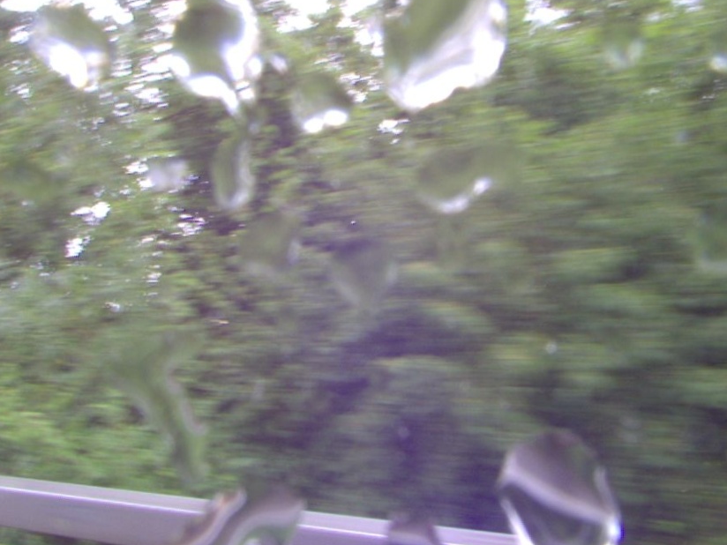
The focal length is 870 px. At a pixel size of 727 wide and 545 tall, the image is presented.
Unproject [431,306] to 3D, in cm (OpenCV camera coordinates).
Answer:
(39, 19, 492)

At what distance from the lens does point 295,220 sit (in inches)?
284

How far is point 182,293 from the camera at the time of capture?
6.26m

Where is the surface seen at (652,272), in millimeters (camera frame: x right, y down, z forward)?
(1959, 2, 5864)

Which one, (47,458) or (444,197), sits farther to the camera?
(47,458)

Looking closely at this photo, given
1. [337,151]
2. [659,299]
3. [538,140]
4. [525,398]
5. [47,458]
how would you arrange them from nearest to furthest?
[525,398] → [659,299] → [47,458] → [538,140] → [337,151]

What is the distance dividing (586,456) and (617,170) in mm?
1604

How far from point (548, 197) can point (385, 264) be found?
4.37 ft

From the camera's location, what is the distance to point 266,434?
21.4 ft

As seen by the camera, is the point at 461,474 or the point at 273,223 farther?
the point at 273,223

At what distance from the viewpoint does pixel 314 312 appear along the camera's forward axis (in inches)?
227

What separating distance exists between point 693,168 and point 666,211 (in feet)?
2.00

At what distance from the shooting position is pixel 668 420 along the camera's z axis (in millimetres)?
4631

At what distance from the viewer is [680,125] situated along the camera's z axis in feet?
15.9

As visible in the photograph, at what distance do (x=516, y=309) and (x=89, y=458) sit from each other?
3046 millimetres

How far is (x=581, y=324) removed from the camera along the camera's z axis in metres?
5.05

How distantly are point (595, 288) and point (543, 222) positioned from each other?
1.43 m

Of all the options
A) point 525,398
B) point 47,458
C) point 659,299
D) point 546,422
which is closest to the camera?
point 525,398

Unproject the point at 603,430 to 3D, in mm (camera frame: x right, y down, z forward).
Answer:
(1364, 862, 4824)

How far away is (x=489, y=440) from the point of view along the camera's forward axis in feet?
13.7

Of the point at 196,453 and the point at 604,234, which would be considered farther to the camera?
the point at 196,453

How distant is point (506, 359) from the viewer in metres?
4.82

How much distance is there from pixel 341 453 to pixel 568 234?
199 cm
